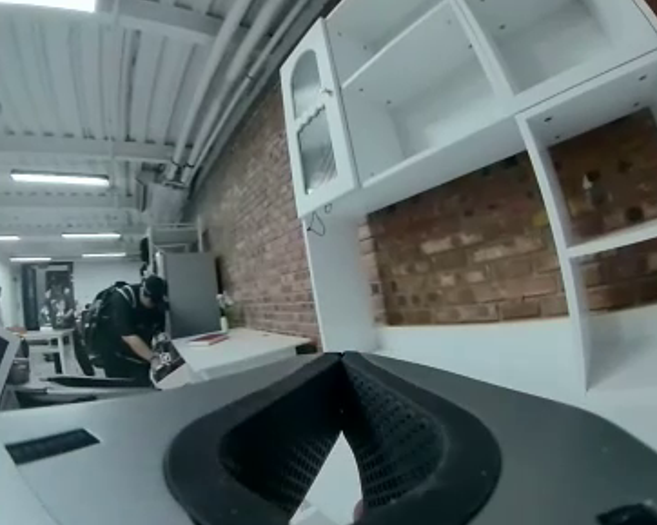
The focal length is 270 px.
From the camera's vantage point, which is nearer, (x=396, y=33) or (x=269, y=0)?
(x=396, y=33)

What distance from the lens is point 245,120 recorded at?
1995mm

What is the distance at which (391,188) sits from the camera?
2.304 feet

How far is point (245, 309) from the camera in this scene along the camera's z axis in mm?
2188

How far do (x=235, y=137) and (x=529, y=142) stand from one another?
235.6cm

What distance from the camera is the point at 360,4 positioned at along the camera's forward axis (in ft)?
2.088

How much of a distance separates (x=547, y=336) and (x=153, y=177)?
3859mm

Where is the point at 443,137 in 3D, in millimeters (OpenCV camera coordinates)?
(337, -361, 700)

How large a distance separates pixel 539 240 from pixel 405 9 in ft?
2.804

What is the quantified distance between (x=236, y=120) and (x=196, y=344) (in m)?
1.787

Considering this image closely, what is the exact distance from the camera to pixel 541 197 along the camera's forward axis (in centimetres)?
57.2

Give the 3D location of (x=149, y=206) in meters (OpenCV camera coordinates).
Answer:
(-2.569, -0.727, 3.521)

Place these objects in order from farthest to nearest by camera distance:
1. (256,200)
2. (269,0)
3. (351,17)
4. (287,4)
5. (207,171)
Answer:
(207,171), (256,200), (287,4), (269,0), (351,17)

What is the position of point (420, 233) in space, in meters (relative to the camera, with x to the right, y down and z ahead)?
(0.309, -0.093, 0.885)

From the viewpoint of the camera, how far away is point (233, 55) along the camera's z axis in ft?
5.135

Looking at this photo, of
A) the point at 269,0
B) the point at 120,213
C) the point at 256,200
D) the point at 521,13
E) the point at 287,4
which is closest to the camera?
the point at 521,13

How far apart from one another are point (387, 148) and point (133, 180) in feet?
12.532

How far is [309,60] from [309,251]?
650mm

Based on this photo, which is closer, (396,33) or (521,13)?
(521,13)

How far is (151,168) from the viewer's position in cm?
300.3

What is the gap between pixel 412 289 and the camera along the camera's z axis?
3.061 ft

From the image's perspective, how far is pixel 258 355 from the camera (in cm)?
128.5

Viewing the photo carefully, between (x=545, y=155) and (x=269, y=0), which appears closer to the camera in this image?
(x=545, y=155)
